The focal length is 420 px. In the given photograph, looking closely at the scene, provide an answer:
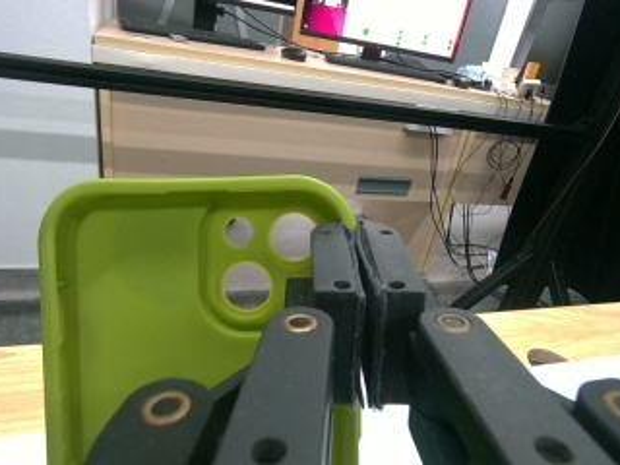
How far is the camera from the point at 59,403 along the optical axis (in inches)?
4.29

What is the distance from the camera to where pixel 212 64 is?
1120 millimetres

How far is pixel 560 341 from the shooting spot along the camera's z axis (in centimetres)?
45.2

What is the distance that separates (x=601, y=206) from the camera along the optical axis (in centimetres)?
134.1

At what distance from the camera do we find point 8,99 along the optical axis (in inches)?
40.59

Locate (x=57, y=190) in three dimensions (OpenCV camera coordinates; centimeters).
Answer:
(-70.3, -11.6, 115.9)

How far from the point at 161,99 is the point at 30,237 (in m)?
0.55

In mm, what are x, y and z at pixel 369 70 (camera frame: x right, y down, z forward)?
(207, -568, 1470)

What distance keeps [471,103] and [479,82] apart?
0.21 meters

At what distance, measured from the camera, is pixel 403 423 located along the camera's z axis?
0.29 meters

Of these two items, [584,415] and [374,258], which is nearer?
[584,415]

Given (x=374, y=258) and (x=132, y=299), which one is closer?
(x=374, y=258)

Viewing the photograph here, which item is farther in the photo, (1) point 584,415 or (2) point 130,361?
(2) point 130,361

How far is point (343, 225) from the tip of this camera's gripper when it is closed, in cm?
1.2

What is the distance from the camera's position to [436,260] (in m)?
1.79

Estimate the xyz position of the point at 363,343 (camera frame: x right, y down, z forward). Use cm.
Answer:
(1.1, 2.3, 8.5)

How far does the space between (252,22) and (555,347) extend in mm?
1723

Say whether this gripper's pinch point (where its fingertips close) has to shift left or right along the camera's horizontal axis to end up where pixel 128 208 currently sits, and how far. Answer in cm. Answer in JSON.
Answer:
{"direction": "left", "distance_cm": 6.2}

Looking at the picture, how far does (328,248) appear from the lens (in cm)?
9.8

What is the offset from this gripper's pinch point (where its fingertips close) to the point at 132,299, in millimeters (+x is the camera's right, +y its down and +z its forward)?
(-61, 12, 10)

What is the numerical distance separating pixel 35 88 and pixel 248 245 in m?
1.18

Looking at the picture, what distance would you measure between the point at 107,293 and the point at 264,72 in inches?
45.24

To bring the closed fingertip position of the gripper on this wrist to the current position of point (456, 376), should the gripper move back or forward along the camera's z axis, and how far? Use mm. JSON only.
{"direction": "back", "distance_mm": 54}

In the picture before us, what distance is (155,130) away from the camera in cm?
120.0

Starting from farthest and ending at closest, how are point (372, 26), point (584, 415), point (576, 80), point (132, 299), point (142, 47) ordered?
point (372, 26)
point (576, 80)
point (142, 47)
point (132, 299)
point (584, 415)

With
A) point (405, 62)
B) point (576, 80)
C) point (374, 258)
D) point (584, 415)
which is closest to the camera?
point (584, 415)

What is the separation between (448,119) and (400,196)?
51.6 centimetres
